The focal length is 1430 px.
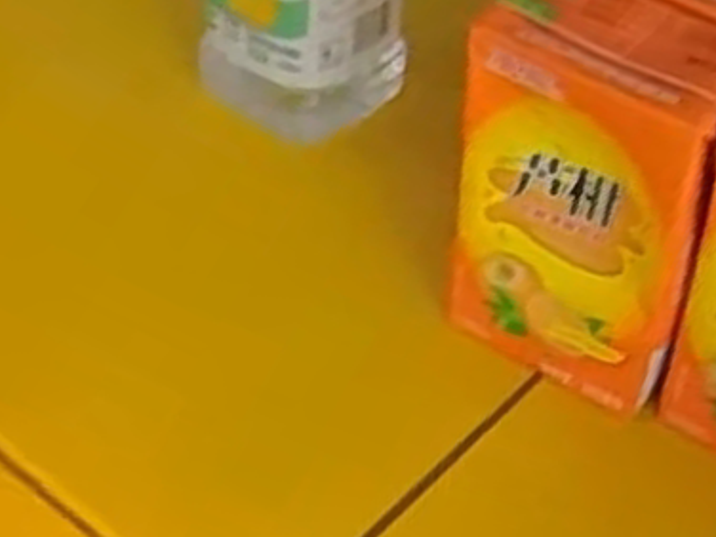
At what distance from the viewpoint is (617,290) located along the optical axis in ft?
1.225

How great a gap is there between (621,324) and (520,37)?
0.082 m

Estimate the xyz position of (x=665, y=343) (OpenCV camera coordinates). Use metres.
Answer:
(0.082, 0.020, 0.379)

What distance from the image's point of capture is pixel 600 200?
1.178ft

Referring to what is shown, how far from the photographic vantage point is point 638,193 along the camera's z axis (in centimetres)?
34.8

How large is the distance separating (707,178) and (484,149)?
0.065m

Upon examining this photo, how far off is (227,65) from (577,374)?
0.166 m

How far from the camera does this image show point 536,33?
1.150ft

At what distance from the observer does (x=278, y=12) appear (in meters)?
0.449

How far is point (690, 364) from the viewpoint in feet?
1.241

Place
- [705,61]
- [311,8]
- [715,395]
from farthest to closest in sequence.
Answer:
1. [311,8]
2. [715,395]
3. [705,61]

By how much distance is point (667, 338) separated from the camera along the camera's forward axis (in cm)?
37.7

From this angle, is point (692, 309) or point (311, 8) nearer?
point (692, 309)

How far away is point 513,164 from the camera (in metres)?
0.372

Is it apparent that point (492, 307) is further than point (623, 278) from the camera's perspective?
Yes

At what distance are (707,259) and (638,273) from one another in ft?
0.067

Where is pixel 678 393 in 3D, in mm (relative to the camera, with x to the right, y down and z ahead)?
(87, 34, 388)

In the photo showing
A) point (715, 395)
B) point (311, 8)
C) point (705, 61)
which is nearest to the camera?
point (705, 61)

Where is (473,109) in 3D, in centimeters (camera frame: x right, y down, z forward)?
(3.0, -4.2, 37.5)

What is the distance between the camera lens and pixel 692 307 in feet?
1.198

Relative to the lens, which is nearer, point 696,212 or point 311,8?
point 696,212

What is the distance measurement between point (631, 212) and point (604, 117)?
0.027m

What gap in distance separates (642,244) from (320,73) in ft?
0.477
